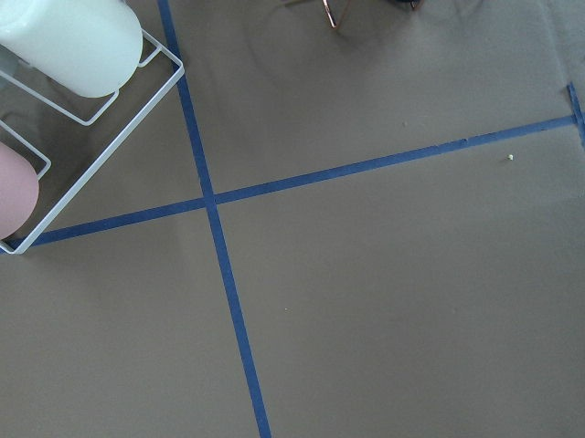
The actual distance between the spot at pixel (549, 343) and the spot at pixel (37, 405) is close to 0.488 m.
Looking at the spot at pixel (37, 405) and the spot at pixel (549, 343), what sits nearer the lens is the spot at pixel (37, 405).
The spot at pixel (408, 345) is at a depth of 0.412 m.
